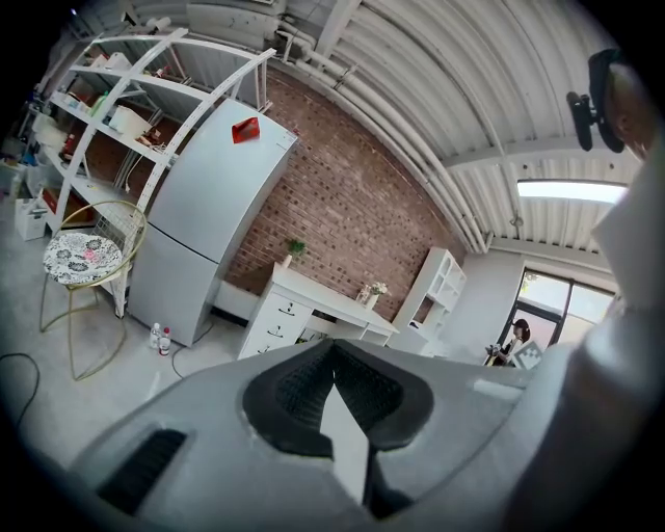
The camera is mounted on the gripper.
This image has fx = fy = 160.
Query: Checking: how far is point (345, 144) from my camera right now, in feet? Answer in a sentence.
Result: From the viewpoint of this photo, point (345, 144) is 4.7 feet away.
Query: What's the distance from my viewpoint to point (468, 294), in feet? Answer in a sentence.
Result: Point (468, 294) is at a depth of 7.6 feet.
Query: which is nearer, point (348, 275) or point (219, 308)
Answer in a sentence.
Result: Point (348, 275) and point (219, 308) differ in depth, and the closer of them is point (219, 308).
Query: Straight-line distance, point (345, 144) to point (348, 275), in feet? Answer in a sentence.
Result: As the crow flies, point (345, 144) to point (348, 275) is 4.7 feet.
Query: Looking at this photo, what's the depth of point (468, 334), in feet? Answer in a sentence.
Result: From the look of it, point (468, 334) is 6.6 feet from the camera.
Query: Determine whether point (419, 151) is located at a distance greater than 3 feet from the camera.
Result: yes
